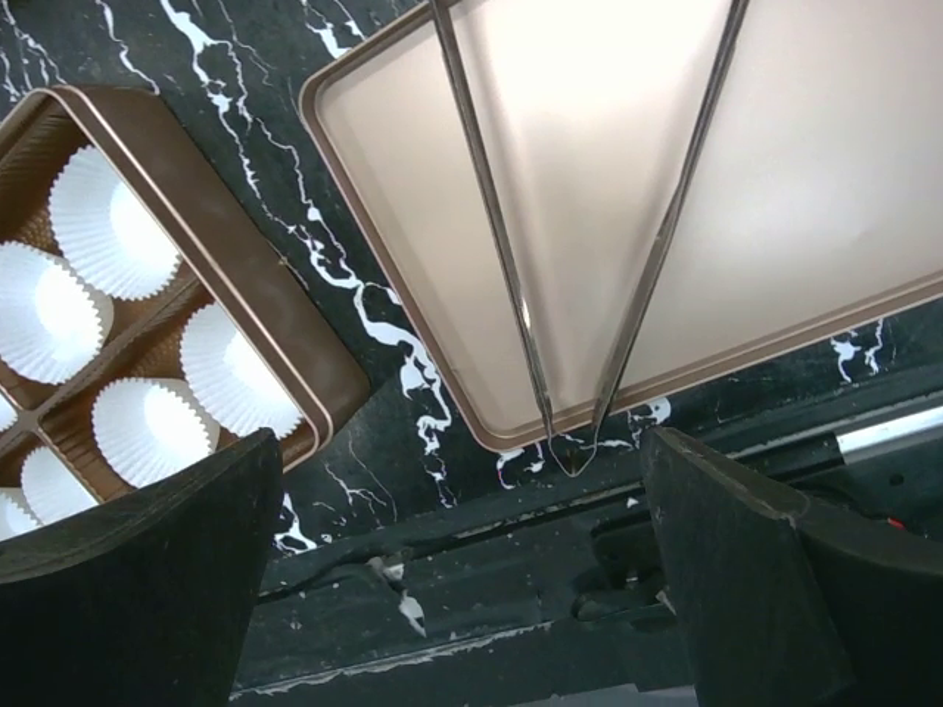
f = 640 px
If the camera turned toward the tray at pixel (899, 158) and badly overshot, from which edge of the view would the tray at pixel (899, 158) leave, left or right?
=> left
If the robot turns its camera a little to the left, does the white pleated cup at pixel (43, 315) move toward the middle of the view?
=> yes
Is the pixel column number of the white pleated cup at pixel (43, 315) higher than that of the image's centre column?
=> no
